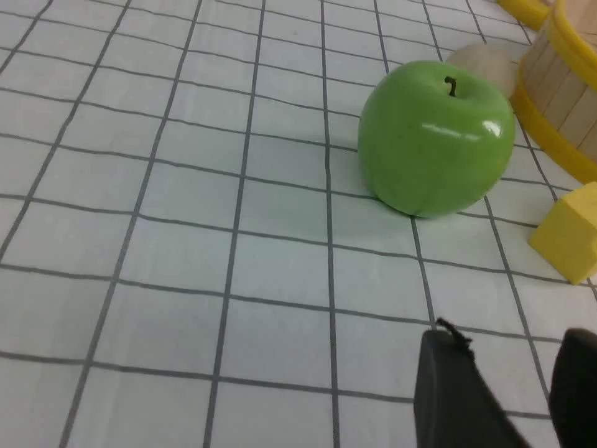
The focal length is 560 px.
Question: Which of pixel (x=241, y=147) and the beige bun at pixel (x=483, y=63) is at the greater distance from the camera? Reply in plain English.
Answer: Between pixel (x=241, y=147) and the beige bun at pixel (x=483, y=63), the one lying at greater depth is the beige bun at pixel (x=483, y=63).

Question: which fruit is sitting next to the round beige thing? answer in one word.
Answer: apple

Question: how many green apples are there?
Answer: there is one green apple.

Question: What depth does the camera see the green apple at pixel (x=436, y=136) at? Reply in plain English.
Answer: The green apple at pixel (x=436, y=136) appears at a camera distance of 264 mm.

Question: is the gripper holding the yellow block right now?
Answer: no, the yellow block is resting on the tiled surface, out of the gripper's grasp.

